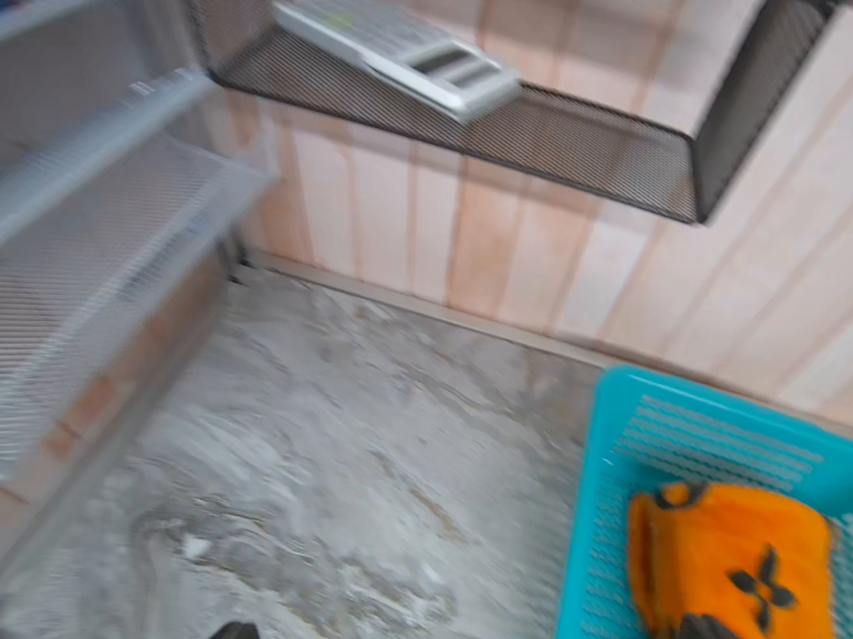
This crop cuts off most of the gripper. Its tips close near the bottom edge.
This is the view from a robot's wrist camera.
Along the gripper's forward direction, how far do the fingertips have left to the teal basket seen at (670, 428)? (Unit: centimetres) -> approximately 28.2 centimetres
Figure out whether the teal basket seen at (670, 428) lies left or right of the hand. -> right
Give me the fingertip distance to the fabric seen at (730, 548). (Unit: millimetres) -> approximately 301 millimetres
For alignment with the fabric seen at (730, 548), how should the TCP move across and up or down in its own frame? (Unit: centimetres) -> right: 18.8 centimetres / down: 16.2 centimetres
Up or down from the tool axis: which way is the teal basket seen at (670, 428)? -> down
